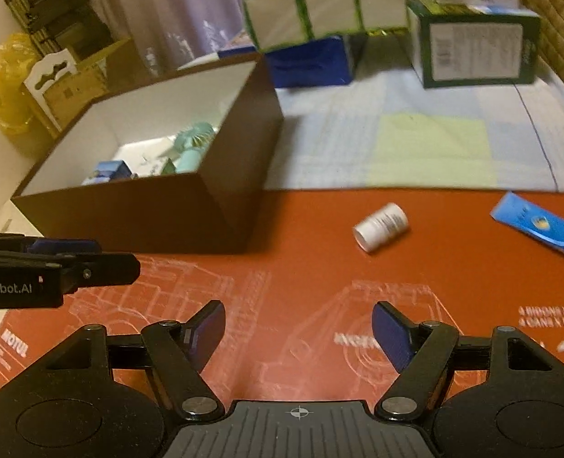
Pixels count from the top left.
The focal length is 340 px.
The z-distance from the camera to the dark green carton at (477, 48) is 38.9 centimeters.
In camera coordinates, the blue box at (313, 61) has a depth of 50.4 centimeters.
The z-distance from the camera to the small white bottle at (381, 226) is 30.1 centimeters.
The z-distance from the camera to the blue tube at (555, 233) is 25.0 centimeters.
Seen from the camera, point (91, 300) lies further off than the brown box at (154, 207) by about 5.2 centimeters.
